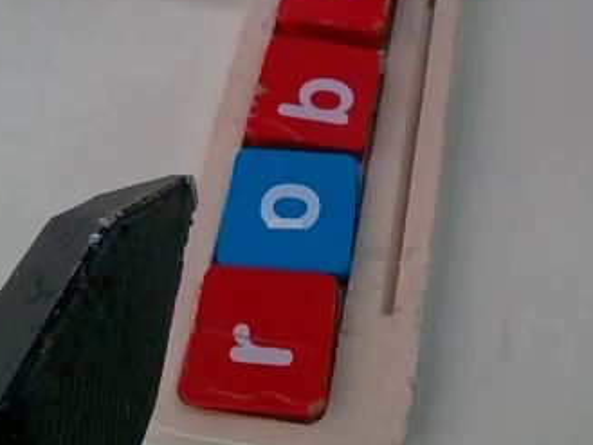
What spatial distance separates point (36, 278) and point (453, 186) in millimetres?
127

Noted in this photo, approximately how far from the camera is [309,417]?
15.4 cm

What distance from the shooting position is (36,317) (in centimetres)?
6.8

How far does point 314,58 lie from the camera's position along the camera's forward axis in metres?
0.19

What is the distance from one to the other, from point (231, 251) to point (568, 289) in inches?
3.17

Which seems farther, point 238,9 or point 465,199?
point 238,9

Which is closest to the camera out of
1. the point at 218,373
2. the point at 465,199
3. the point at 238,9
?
the point at 218,373

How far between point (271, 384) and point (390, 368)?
2.6 cm

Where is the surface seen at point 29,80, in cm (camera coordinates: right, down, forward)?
(-7.4, -4.0, 20.4)

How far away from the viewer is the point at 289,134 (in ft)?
0.58

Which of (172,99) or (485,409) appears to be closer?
(485,409)

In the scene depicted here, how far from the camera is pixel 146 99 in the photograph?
19.9 centimetres

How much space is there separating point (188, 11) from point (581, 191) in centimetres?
12.3

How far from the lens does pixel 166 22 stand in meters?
0.21

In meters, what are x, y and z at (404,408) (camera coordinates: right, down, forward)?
(0.023, 0.040, 0.156)

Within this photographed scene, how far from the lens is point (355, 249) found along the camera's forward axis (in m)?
0.17

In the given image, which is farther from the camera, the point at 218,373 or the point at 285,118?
the point at 285,118

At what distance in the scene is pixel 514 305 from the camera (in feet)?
0.55

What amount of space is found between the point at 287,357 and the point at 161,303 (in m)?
0.07

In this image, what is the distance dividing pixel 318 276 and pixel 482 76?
0.08m

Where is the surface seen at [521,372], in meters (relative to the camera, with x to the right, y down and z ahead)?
(0.051, 0.034, 0.161)

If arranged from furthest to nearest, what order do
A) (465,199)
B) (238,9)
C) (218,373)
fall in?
1. (238,9)
2. (465,199)
3. (218,373)

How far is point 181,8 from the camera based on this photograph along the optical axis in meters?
0.21
